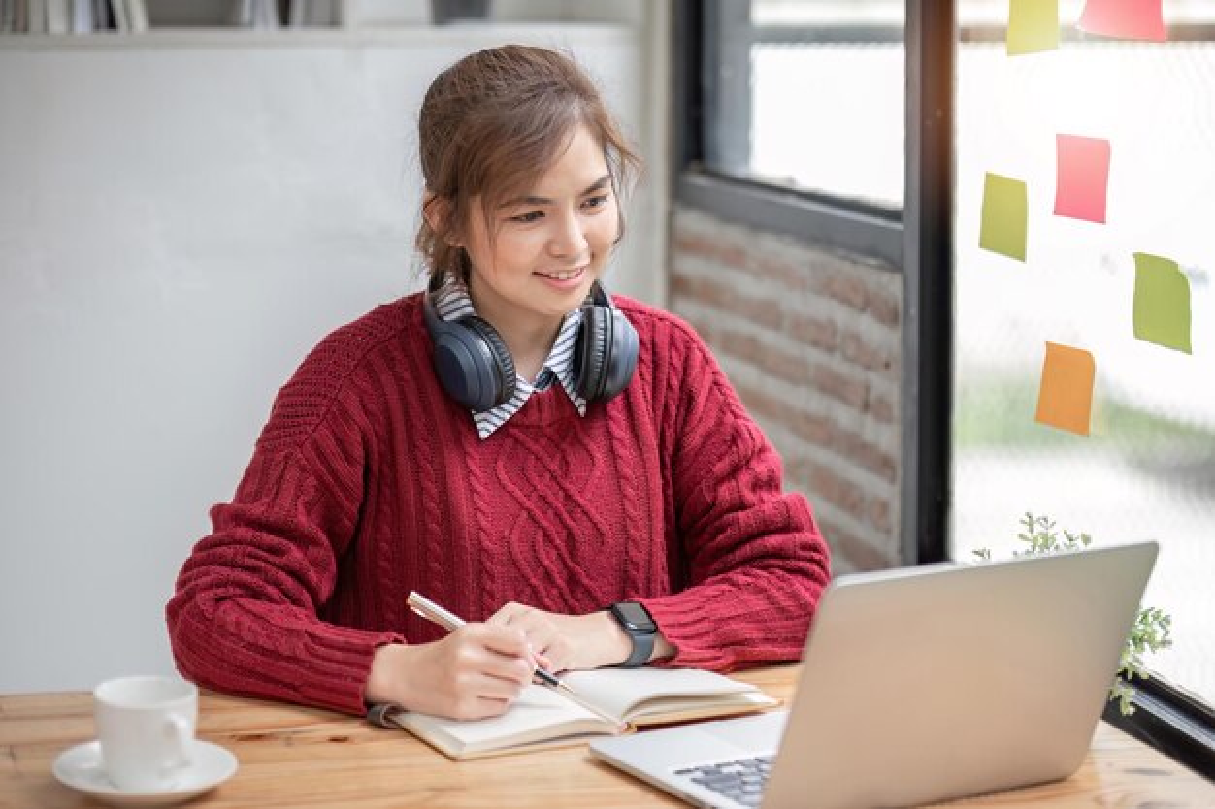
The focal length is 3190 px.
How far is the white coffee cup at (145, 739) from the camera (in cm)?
230.5
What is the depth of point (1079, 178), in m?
2.89
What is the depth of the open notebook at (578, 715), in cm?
249.3
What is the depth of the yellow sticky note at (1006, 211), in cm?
302.8
